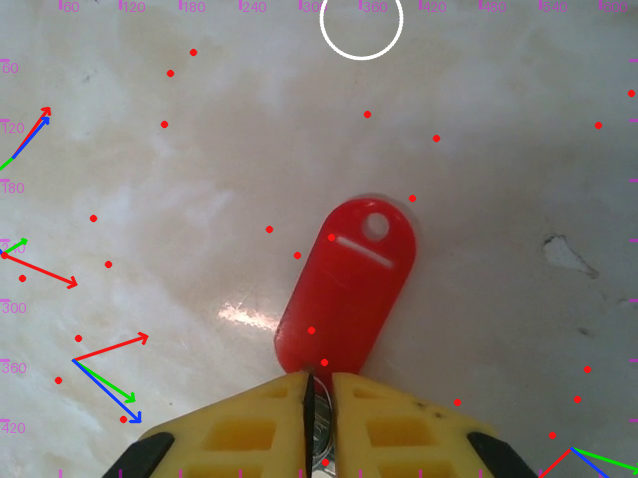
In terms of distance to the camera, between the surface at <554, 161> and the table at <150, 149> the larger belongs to the table at <150, 149>.
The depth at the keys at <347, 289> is 0.090m.
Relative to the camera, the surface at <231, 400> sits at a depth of 0.075m.
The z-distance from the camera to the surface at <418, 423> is 0.069m.
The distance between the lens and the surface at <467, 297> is 0.084m.
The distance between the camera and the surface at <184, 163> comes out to 0.100m.
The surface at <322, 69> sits 0.086m from the camera.
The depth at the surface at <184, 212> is 0.102m.
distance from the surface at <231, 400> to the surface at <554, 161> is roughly 0.078m
